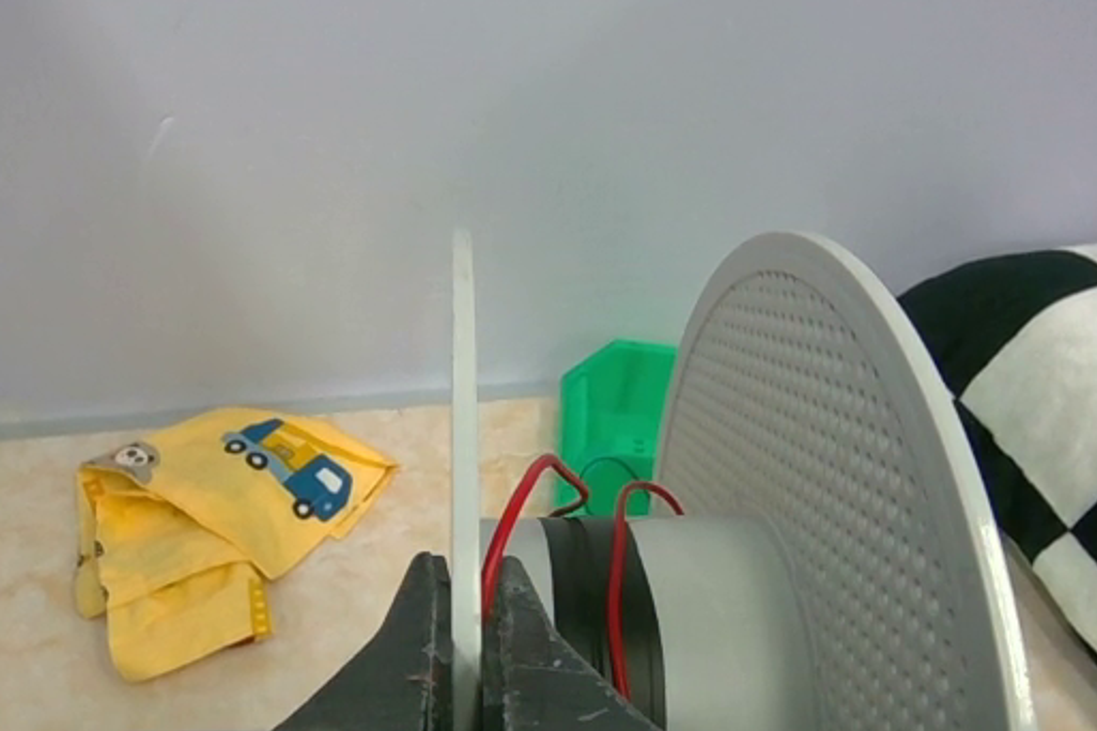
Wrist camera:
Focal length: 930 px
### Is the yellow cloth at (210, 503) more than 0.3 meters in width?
Nope.

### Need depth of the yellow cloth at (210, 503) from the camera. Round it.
Approximately 69 centimeters.

